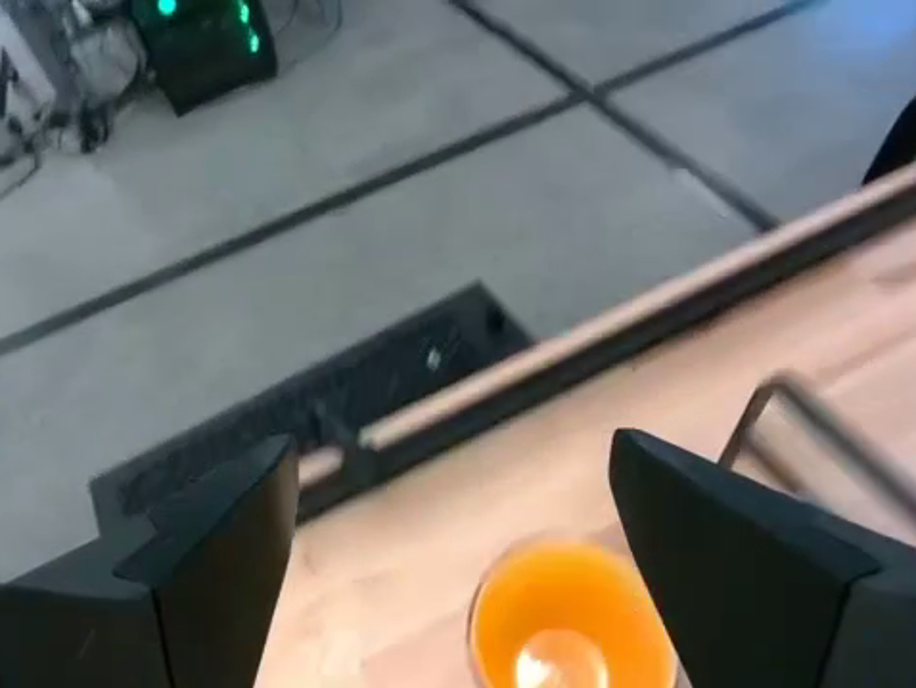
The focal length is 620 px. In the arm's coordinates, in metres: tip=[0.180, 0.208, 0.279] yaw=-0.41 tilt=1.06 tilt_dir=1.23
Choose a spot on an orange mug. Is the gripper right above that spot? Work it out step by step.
Orange mug: pixel (568, 633)
Spot straight below the gripper: below the image
Gap right in the image ≈ 0.046 m
Gap up in the image ≈ 0.030 m
Image right, in the arm's axes = (cos(yaw), sin(yaw)) = (cos(-0.41), sin(-0.41)) = (0.917, -0.399)
Image up, in the arm's axes = (-sin(yaw), cos(yaw)) = (0.399, 0.917)
Move = gap right × image right + gap up × image up = 0.046 × (0.917, -0.399) + 0.030 × (0.399, 0.917) = (0.054, 0.009) m
Target = tip + move = (0.180, 0.208) + (0.054, 0.009) = (0.234, 0.217) m
Distance to move = √(0.054² + 0.009²) = 0.055 m
Lined up (within 0.02 m)? 0.055 ≥ 0.02, so no
